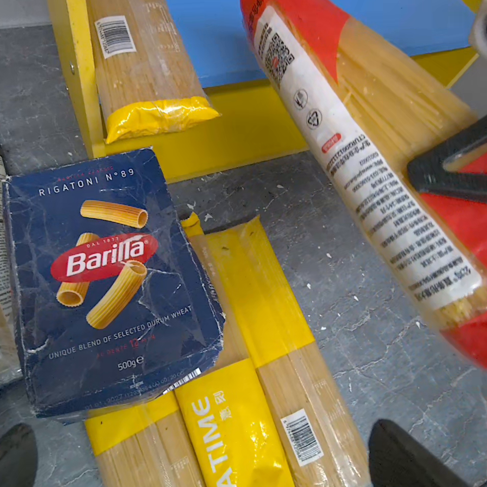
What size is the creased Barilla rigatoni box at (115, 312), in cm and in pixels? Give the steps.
Actual size ≈ 20.6 cm
Opposite edges: (81, 162), (135, 400)
Size in pixels = √((135 − 81)² + (400 − 162)²) = 244 px
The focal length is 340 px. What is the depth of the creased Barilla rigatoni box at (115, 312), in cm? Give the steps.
Distance = focal length × actual size / size in pixels = 340 × 20.6 / 244 = 28.7 cm
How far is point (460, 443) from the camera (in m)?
0.358
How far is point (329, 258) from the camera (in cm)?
42.2
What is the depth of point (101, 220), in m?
0.303
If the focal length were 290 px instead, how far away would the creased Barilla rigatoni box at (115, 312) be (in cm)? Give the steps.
Distance = focal length × actual size / size in pixels = 290 × 20.6 / 244 = 24.5 cm
